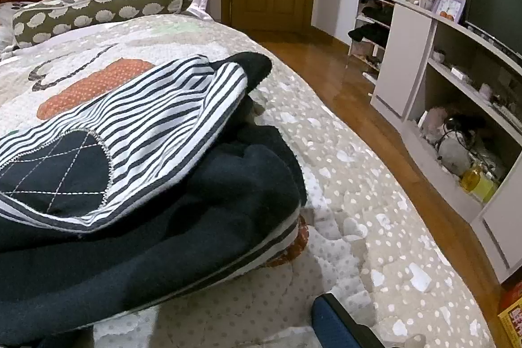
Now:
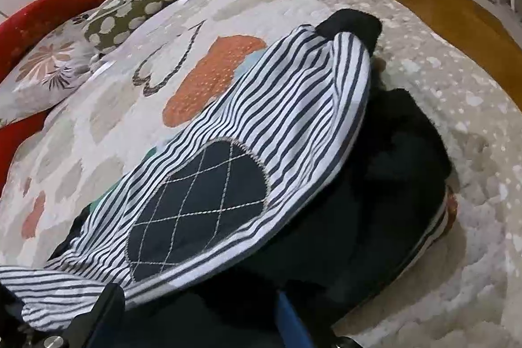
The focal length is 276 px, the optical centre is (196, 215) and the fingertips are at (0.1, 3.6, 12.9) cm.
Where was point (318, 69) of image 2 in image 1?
[195, 92]
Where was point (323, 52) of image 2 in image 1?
[206, 79]
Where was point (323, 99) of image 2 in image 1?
[189, 115]
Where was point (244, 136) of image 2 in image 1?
[101, 128]
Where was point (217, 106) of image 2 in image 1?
[89, 105]
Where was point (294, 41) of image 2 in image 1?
[184, 64]
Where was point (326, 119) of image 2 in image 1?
[185, 129]
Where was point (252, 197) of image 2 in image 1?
[91, 187]
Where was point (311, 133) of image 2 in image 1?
[168, 139]
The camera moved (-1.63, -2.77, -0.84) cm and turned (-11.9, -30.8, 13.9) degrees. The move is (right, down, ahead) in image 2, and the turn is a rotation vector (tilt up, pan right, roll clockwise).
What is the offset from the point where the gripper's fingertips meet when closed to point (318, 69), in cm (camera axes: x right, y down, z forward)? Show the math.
Same point in image 1: (195, 92)
Lens distortion: too large to triangulate
Depth by eye ≈ 12.7 cm
Right of the camera ≈ 6.8 cm
Down from the camera ≈ -8.1 cm
From the fingertips = (right, down, depth) − fingertips = (6.8, -8.1, 12.7) − (0.1, 3.6, 12.9) = (6.7, -11.7, -0.2) cm
Between the fingers? no
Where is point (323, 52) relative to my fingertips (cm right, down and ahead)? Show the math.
Same point in image 1: (206, 79)
Lens distortion: too large to triangulate
Depth by eye ≈ 12.3 cm
Right of the camera ≈ 7.1 cm
Down from the camera ≈ -9.2 cm
From the fingertips = (right, down, depth) − fingertips = (7.1, -9.2, 12.3) − (0.1, 3.6, 12.9) = (7.0, -12.8, -0.6) cm
Between the fingers? no
